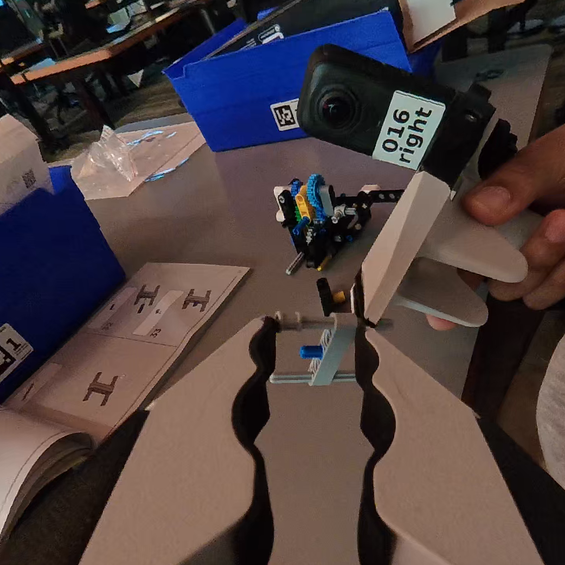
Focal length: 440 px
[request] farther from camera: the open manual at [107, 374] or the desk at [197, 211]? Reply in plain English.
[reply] The desk is further.
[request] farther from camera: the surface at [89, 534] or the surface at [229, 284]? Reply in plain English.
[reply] The surface at [229, 284] is further.
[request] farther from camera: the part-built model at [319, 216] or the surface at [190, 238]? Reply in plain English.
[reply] The surface at [190, 238] is further.
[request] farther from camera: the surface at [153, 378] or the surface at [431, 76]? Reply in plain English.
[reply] The surface at [431, 76] is further.
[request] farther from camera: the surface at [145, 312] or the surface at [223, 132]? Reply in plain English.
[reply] The surface at [223, 132] is further.
